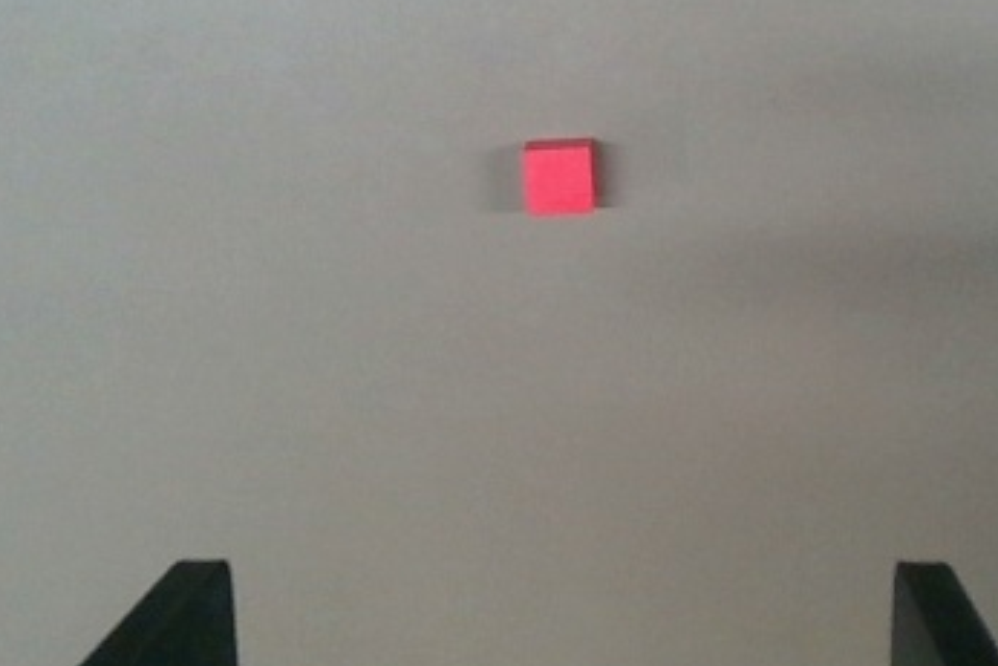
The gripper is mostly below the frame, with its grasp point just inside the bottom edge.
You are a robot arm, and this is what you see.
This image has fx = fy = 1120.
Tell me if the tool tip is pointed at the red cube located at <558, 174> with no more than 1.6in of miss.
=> no
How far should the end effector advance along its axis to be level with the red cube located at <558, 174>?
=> Approximately 41.9cm.
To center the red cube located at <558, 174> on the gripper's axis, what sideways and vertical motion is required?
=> Left by 3.1cm / up by 4.6cm.
